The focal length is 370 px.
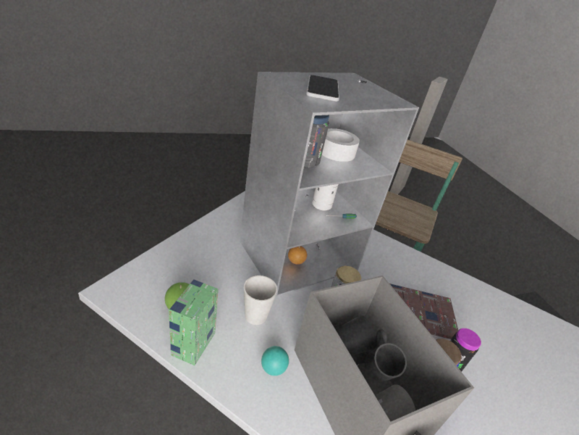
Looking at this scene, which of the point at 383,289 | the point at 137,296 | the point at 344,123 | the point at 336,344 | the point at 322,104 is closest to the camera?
the point at 336,344

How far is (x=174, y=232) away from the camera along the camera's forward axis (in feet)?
8.392

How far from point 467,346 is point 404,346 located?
6.85 inches

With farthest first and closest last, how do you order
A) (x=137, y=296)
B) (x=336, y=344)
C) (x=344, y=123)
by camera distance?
(x=344, y=123) > (x=137, y=296) > (x=336, y=344)

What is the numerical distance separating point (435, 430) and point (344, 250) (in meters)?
0.602

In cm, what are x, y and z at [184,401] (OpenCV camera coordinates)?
(-47.4, 82.6, 165.8)

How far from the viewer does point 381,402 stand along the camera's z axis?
0.761 m

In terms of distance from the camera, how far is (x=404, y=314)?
32.93 inches

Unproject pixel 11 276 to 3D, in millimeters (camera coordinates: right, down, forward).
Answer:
(-1546, 328, 2045)

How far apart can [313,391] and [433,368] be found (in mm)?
278

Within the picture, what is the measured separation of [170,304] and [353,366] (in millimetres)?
494

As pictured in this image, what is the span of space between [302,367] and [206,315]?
0.909 feet

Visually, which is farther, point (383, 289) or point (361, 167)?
point (361, 167)

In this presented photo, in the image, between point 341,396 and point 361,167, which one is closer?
point 341,396

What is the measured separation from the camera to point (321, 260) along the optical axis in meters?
1.231

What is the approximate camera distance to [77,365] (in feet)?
5.603

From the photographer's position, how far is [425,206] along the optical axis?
2.483 metres

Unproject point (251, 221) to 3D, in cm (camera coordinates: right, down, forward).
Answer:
(-11.7, 1.2, 113.1)

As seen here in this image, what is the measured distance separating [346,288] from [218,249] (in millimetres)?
503

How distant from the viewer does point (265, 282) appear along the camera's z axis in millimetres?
989

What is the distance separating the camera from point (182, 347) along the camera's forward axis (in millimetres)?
844

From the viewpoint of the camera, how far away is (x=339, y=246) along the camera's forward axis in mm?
1289
